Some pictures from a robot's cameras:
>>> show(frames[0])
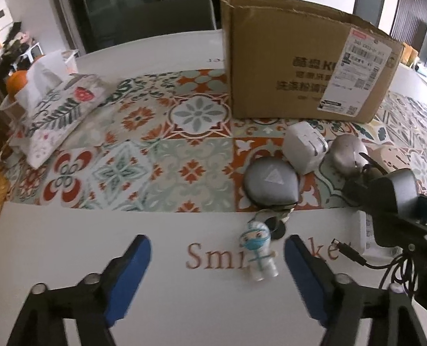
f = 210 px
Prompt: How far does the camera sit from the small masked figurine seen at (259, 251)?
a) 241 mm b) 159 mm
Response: b) 159 mm

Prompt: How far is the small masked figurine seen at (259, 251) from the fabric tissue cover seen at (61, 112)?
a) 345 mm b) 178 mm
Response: a) 345 mm

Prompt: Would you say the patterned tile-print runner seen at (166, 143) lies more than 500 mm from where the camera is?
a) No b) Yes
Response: a) No

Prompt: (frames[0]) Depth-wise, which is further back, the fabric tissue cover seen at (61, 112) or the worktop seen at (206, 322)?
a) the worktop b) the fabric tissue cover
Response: b) the fabric tissue cover

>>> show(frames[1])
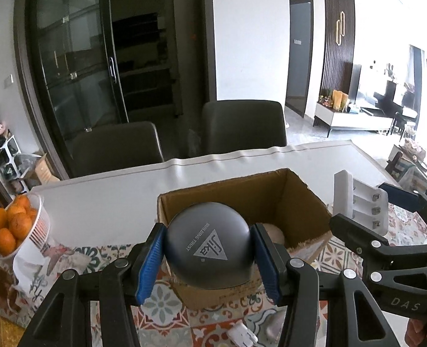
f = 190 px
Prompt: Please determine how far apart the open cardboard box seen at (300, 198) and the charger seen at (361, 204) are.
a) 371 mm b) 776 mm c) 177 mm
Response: c) 177 mm

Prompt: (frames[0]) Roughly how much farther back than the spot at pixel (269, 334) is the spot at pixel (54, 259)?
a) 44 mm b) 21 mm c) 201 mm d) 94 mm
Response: a) 44 mm

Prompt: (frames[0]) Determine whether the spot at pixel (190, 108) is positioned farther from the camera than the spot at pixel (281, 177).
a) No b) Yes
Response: b) Yes

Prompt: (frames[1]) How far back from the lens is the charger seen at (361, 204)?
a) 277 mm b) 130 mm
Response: b) 130 mm

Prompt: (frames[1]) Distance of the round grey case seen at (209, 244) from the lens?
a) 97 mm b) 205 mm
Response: a) 97 mm

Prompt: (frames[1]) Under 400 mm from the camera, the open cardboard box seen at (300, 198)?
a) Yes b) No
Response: a) Yes

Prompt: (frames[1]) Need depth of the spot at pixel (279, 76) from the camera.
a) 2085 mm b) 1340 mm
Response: b) 1340 mm

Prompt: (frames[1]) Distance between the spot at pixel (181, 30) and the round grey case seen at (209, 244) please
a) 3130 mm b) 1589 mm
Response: b) 1589 mm

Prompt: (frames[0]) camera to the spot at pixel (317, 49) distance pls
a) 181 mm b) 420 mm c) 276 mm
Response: a) 181 mm

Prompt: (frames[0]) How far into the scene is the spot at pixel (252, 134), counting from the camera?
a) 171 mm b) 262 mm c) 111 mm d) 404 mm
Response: b) 262 mm

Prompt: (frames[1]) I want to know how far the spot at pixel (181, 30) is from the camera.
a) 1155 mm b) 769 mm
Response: a) 1155 mm

